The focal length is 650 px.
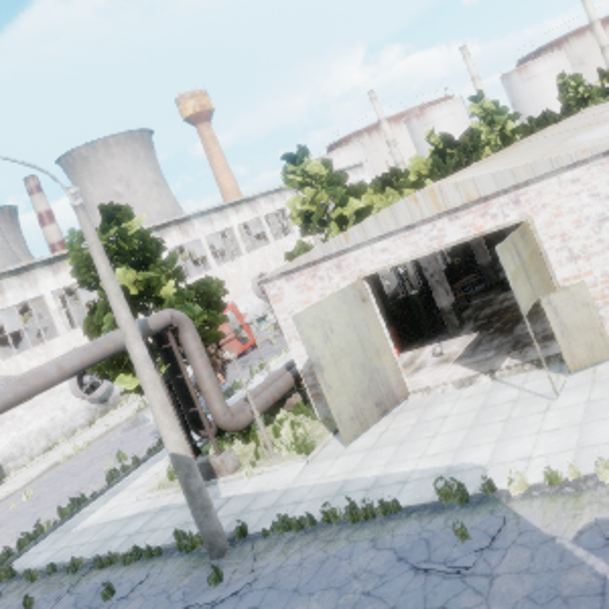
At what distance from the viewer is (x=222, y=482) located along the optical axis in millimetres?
21249

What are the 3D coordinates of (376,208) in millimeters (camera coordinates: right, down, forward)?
(4554, -6092, 39765)

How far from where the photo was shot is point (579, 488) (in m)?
11.9

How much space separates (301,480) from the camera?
18517 mm

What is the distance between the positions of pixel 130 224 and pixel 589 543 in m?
17.2

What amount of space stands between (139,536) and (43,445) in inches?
826

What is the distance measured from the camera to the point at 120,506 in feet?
77.9

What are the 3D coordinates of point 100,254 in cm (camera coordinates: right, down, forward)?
(-451, -128, 1563)

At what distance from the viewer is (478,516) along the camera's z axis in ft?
41.7

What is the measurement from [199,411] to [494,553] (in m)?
12.0

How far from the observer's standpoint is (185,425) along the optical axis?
24.1m

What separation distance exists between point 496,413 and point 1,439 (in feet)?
94.9

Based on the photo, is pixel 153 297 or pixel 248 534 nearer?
pixel 248 534

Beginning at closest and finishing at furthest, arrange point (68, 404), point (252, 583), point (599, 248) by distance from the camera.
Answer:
point (252, 583)
point (599, 248)
point (68, 404)

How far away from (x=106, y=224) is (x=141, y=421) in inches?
643

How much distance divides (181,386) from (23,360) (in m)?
20.1

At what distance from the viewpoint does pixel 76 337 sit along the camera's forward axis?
137ft

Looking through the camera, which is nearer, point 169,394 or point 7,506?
point 169,394

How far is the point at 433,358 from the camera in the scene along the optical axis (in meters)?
23.1

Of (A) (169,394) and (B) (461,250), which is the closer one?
(A) (169,394)

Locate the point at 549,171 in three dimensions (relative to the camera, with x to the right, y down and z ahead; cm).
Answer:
(641, -345, 1597)

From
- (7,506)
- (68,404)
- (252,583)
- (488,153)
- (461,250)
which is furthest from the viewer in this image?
(488,153)

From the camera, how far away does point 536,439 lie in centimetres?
1430
